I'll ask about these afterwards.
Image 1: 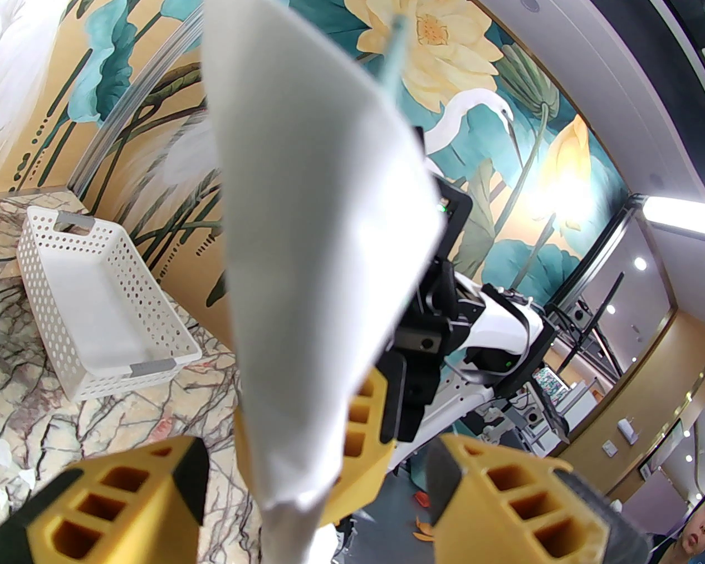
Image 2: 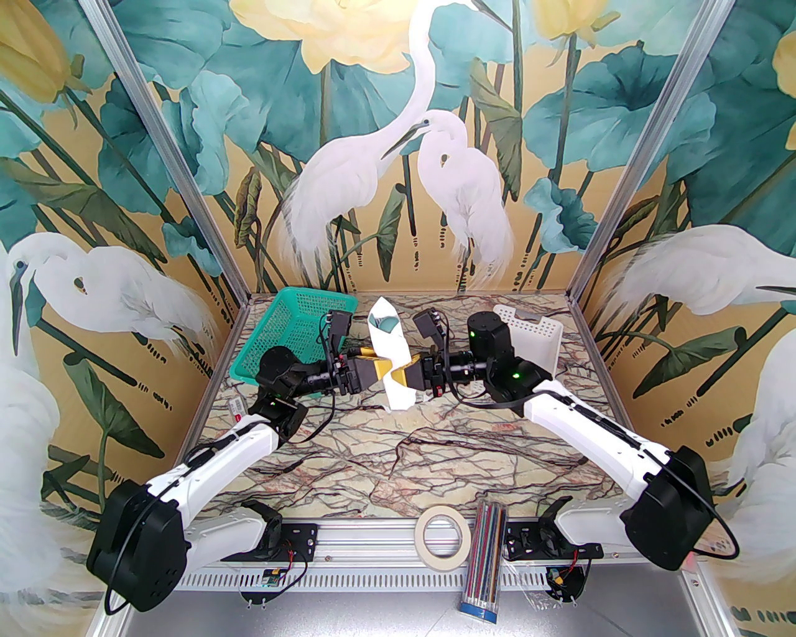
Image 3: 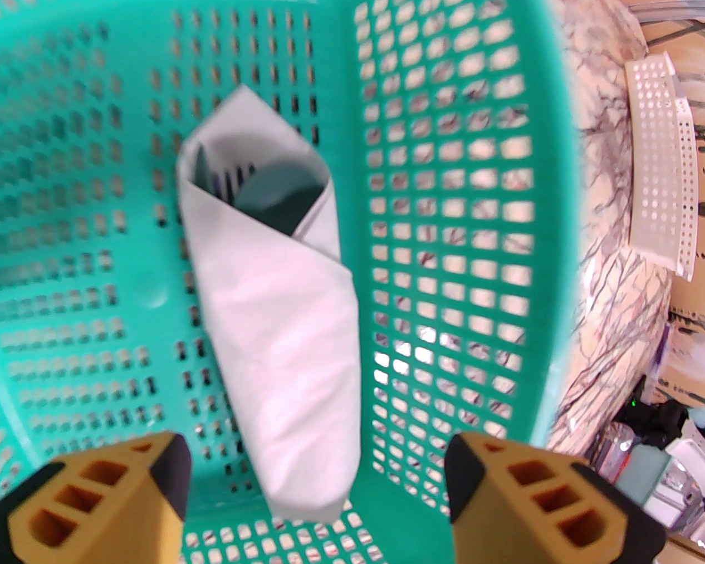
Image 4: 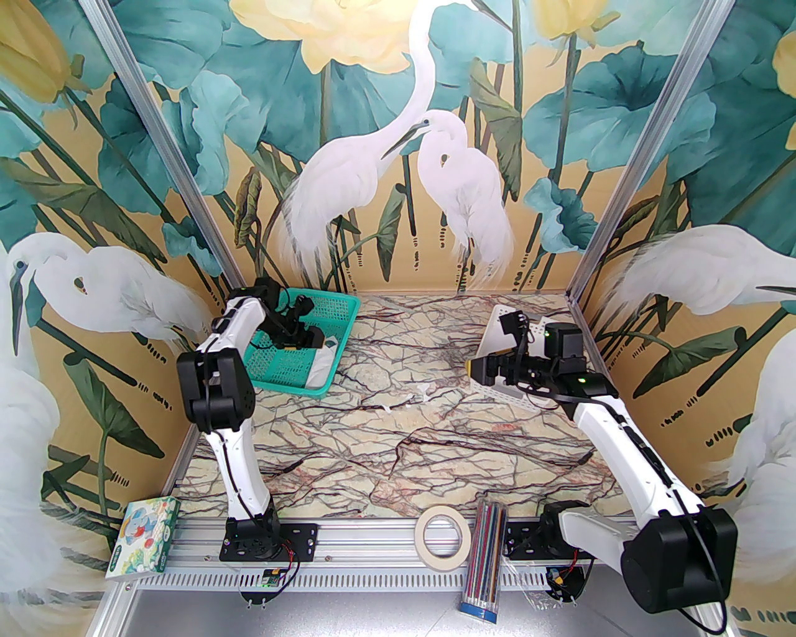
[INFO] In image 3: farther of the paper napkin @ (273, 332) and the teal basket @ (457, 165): the paper napkin
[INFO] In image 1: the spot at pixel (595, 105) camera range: 76.2 in
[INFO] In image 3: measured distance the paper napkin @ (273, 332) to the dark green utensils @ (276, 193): 2.2 in
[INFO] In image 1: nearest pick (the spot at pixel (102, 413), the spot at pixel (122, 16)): the spot at pixel (102, 413)
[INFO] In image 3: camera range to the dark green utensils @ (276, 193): 5.7 in
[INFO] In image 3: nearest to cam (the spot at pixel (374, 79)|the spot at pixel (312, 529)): the spot at pixel (374, 79)
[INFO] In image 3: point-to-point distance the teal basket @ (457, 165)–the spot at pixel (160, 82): 4.9 in
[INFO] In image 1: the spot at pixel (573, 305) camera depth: 30.3 in
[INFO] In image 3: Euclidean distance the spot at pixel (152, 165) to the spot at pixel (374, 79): 4.0 in
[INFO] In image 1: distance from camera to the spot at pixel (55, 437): 10.6 in
